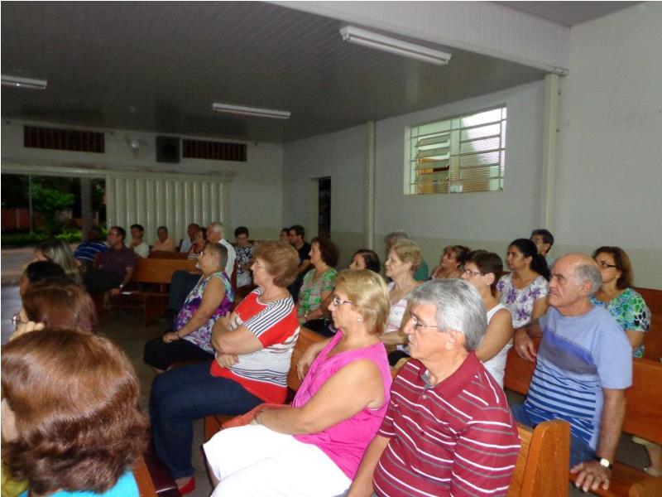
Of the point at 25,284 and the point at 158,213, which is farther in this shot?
the point at 158,213

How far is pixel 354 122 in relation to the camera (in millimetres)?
8977

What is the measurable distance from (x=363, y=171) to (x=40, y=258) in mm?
6451

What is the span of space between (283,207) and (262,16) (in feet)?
24.8

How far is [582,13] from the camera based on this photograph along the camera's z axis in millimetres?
5168

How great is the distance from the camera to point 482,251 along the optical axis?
115 inches

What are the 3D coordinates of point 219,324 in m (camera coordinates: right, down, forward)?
(-0.62, 0.42, 2.70)

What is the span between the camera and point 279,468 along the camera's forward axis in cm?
175

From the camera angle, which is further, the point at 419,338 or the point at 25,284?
the point at 25,284

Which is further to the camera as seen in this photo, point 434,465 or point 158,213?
point 158,213

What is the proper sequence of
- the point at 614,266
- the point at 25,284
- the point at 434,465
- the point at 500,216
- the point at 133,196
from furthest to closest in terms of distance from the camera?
1. the point at 133,196
2. the point at 500,216
3. the point at 614,266
4. the point at 25,284
5. the point at 434,465

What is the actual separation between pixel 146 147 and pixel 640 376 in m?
10.0

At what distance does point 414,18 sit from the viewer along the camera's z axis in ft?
14.6

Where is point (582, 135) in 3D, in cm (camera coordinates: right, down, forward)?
(284, -127, 549)

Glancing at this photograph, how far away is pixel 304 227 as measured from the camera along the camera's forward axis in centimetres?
1095

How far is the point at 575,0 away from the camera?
4887 mm

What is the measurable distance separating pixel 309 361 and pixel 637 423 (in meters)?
1.48

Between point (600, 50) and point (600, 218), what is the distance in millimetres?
1799

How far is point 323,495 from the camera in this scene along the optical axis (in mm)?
1727

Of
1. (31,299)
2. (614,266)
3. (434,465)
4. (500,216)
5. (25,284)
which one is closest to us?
(434,465)

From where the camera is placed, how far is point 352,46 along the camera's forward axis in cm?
512

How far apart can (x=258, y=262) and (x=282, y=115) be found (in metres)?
6.07

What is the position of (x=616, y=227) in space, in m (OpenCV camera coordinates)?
(3.05, -0.22, 5.20)
